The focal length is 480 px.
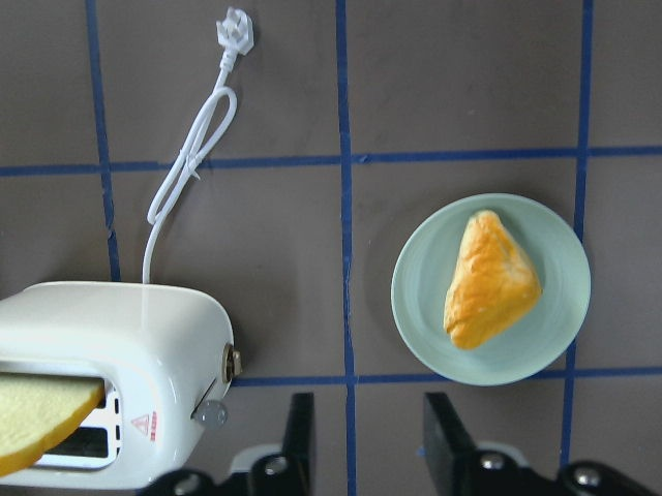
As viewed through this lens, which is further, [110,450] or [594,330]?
[594,330]

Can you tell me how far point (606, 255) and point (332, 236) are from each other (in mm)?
287

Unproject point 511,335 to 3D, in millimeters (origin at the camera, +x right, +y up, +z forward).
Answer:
(185, -96, 506)

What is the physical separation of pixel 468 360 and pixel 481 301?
3.39 inches

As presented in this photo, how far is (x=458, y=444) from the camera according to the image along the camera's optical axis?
0.123 metres

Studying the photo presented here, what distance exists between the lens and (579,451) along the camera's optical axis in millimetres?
537

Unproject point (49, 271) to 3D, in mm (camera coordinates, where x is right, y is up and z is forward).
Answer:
(-307, -28, 508)

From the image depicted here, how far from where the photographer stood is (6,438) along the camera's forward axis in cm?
30.0

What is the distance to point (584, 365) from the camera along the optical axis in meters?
0.519

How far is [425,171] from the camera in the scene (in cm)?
48.6

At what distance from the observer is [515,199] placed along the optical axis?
0.465 meters

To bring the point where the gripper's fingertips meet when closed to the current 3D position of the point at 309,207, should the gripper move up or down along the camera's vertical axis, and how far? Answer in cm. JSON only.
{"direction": "up", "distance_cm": 9.9}

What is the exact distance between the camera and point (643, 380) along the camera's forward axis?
52.1 centimetres

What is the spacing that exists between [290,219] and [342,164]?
78mm

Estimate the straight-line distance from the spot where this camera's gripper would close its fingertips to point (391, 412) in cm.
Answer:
39.5

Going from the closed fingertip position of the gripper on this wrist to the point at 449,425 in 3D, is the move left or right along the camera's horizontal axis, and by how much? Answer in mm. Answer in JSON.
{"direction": "right", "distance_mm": 20}

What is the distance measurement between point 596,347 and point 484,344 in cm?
12.3

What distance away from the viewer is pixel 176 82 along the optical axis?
18.63 inches

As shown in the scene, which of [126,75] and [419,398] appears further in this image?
[419,398]

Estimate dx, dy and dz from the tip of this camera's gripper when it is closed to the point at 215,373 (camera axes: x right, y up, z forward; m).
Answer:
(-0.122, -0.058, 0.280)

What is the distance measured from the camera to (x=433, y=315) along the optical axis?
506 mm

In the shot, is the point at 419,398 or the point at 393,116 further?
the point at 419,398

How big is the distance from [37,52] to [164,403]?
369mm

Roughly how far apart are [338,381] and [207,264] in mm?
191

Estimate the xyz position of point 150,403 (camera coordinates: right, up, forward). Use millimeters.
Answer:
(-139, -119, 356)

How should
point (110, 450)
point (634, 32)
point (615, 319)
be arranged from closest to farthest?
point (110, 450) < point (634, 32) < point (615, 319)

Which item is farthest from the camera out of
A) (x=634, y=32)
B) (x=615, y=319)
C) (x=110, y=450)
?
(x=615, y=319)
